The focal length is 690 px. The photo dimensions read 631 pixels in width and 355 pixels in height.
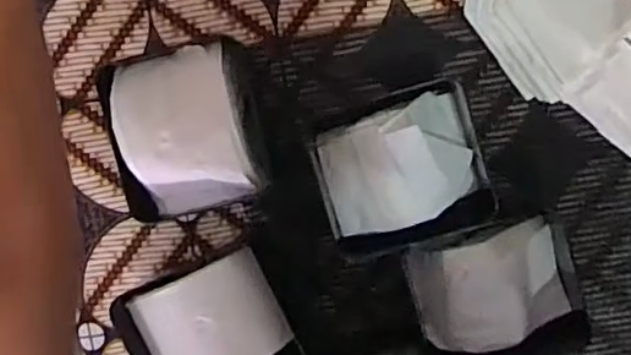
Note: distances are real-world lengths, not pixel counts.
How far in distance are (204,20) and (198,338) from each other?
26.9 cm

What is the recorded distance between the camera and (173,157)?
0.533 metres

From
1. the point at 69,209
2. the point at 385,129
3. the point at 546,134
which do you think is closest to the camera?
the point at 69,209

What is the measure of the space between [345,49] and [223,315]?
0.810 ft

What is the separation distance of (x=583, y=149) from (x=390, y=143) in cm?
18.7

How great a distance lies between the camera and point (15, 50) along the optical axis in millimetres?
437

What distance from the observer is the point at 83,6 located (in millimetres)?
612

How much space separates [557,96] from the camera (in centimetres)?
55.6

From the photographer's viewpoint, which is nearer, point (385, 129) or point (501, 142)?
point (385, 129)

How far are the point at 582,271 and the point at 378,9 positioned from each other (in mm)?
294

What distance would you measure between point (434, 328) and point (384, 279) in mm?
59

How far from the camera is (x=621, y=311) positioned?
61.3cm

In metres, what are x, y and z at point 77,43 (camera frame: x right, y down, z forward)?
(-0.210, -0.118, 0.618)

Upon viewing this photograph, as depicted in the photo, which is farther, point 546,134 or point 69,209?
point 546,134

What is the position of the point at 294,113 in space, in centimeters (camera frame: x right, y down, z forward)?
(-1.9, -5.7, 60.8)

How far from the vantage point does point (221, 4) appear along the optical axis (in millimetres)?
602

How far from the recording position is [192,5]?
60.4 cm

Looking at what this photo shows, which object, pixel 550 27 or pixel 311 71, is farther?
pixel 311 71

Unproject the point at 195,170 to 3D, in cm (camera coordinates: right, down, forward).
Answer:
(-9.2, -0.5, 53.2)

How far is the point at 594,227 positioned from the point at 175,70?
0.382 m

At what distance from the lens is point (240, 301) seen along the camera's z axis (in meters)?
0.565

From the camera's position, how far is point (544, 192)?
0.600m

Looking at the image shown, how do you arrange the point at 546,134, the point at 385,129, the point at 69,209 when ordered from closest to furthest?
the point at 69,209, the point at 385,129, the point at 546,134
